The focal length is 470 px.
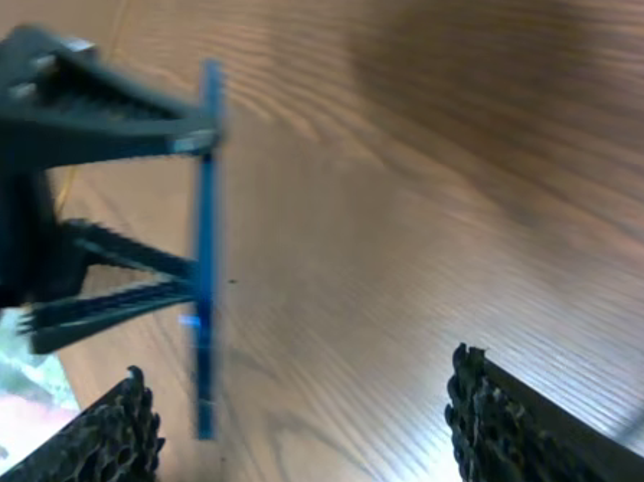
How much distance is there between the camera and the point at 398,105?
33.1 cm

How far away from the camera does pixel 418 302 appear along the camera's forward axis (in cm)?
29.8

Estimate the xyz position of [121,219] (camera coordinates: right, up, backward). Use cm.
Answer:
(-26.3, 2.8, -59.4)

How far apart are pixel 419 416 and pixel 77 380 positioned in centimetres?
52.0

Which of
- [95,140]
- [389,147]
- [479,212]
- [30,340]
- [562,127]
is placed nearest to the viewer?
[95,140]

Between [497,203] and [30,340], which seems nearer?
[30,340]

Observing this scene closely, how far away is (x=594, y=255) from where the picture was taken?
239 mm

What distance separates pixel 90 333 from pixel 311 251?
0.196 m

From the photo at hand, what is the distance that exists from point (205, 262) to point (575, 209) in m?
0.193

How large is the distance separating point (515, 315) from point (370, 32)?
23.2cm

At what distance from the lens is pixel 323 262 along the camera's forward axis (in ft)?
1.165

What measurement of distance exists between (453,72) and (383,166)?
7.4 centimetres

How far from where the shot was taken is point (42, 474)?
5.8 centimetres

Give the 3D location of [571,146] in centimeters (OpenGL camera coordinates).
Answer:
(13.0, 5.0, -25.3)

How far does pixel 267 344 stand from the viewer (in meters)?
0.381

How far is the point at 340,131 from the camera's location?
36.2cm

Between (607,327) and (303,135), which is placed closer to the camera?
(607,327)

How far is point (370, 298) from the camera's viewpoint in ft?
1.055

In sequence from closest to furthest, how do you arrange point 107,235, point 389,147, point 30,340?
point 30,340 → point 107,235 → point 389,147

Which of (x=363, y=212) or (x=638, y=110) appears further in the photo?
(x=363, y=212)

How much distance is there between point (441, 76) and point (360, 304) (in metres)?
0.161

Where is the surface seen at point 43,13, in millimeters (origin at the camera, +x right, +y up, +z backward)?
(-418, 343, -665)

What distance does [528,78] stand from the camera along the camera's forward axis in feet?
0.897
